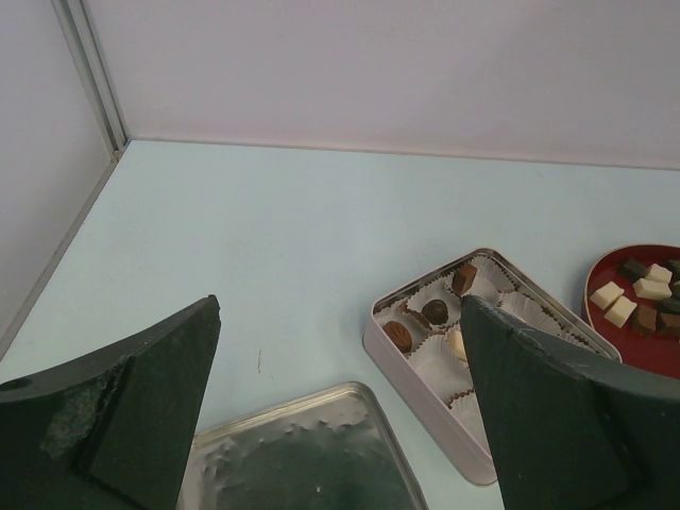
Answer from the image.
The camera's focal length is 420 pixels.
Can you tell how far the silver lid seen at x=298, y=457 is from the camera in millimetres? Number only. 351
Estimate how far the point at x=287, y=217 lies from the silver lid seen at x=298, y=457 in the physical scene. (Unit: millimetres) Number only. 311
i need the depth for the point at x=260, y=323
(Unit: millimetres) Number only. 442
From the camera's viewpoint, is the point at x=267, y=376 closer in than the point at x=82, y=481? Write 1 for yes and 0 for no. 0
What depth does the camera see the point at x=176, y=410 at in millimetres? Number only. 112
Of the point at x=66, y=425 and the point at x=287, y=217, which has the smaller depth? point at x=66, y=425
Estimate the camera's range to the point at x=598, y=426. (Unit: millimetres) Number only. 69
